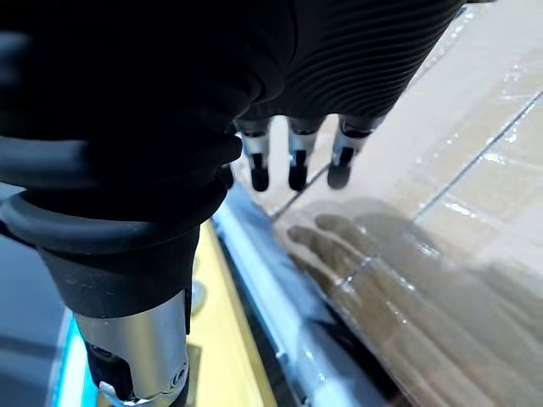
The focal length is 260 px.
the point at (x=260, y=70) depth (from camera): 5.9 centimeters.
estimated depth of the point at (x=173, y=364): 9.1 centimeters.
Distance (the point at (x=196, y=214), the point at (x=154, y=310)): 3.3 centimeters.
direct distance the point at (x=260, y=70)–the point at (x=173, y=364): 9.6 centimeters.
direct distance the point at (x=177, y=253)–the point at (x=86, y=263): 2.1 centimeters.
